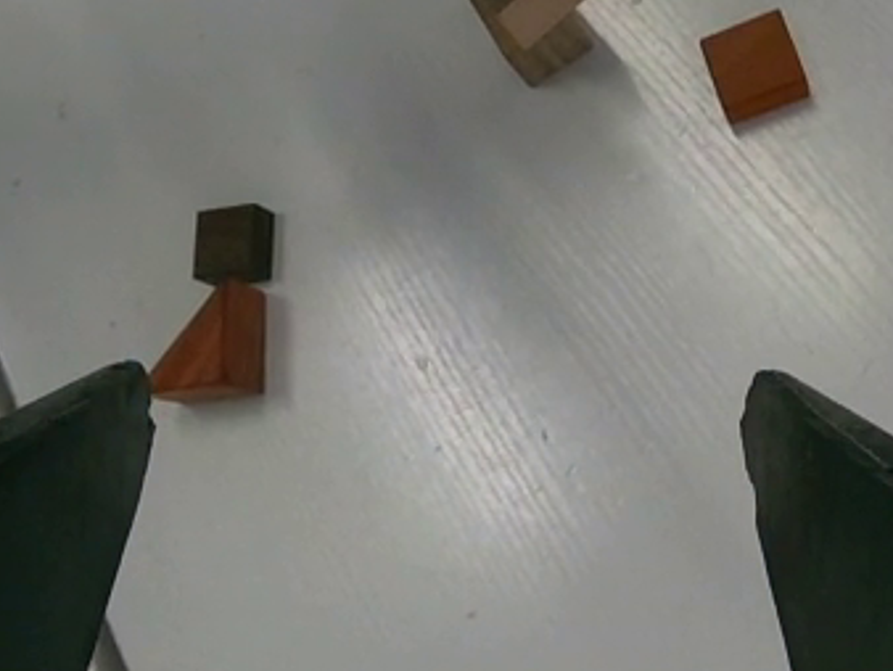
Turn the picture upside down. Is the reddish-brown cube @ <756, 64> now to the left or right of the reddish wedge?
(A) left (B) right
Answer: A
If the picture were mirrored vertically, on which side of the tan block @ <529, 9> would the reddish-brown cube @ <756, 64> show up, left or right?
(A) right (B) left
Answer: A
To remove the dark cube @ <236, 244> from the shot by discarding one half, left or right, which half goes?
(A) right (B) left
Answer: B
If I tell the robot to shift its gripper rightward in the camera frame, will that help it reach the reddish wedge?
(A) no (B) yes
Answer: A
